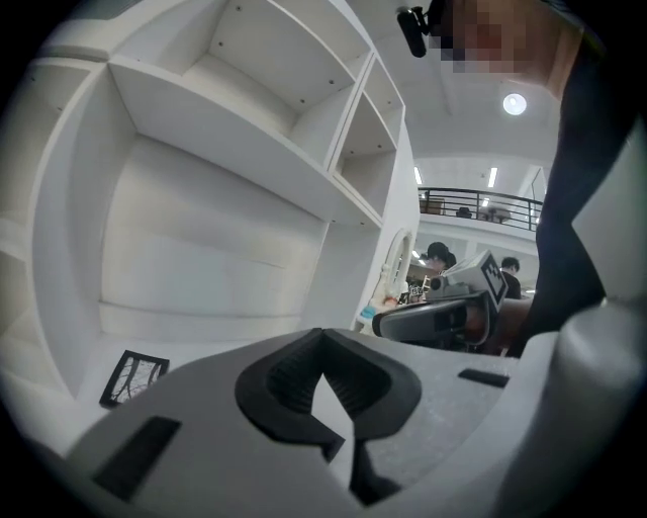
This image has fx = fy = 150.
* **point (x=400, y=173) range from camera:** 1137 millimetres
* **point (x=260, y=304) depth estimate:** 504 millimetres
* **proximity winner point (x=459, y=206) vs point (x=400, y=143):** point (x=400, y=143)
* **which farther point (x=203, y=213) vs point (x=291, y=316):** point (x=291, y=316)
